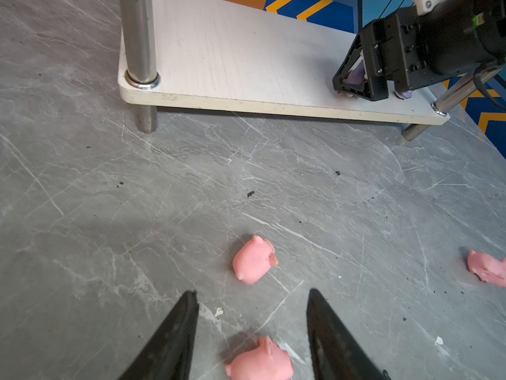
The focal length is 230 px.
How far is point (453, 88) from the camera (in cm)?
36.3
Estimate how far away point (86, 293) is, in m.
0.18
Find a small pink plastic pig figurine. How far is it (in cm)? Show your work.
Position in the image: (265, 363)
Edges: (235, 358), (290, 358)
Apparent span = 290 - 235 = 55 px
Real span ≈ 4.2 cm
Distance = focal length × real span / apparent span = 230 × 4.2 / 55 = 17.6 cm
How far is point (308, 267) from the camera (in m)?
0.25
